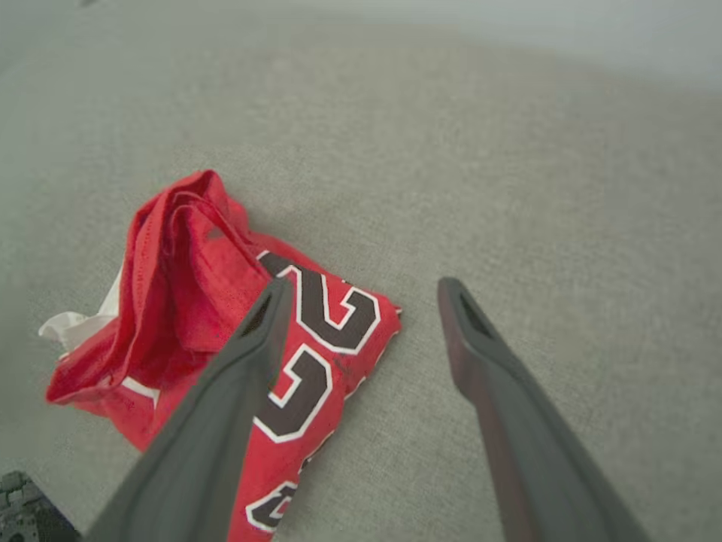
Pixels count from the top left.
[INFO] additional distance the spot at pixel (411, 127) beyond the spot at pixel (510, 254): 0.060 m
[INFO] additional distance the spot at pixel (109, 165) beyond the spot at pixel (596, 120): 0.055 m
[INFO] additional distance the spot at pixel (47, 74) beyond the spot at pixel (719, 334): 0.232 m
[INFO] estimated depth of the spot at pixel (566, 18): 0.380 m
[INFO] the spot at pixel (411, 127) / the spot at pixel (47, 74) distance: 0.462 m
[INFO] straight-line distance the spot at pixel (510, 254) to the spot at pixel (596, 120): 0.141 m
